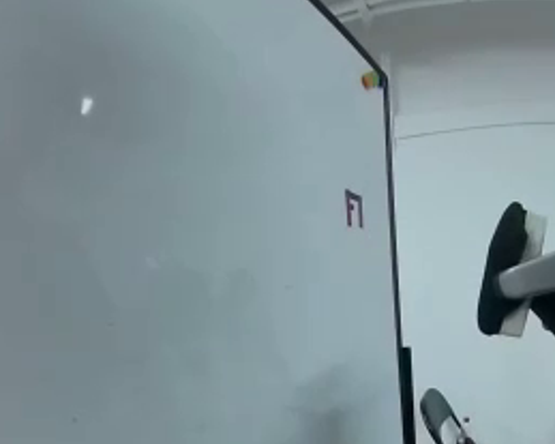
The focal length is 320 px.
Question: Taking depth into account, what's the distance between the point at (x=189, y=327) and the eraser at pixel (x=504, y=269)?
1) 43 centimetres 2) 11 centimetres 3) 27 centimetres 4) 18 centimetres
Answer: 3

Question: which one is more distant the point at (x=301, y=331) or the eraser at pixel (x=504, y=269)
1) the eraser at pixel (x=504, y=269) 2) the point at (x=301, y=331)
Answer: 2

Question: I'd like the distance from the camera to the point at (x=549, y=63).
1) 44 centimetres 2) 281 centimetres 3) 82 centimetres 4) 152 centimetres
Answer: 4

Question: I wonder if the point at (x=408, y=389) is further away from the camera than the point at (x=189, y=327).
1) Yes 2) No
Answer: 1

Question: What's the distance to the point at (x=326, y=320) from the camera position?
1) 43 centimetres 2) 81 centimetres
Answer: 1

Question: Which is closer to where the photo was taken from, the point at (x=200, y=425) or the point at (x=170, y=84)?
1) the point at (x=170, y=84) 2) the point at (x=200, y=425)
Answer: 2

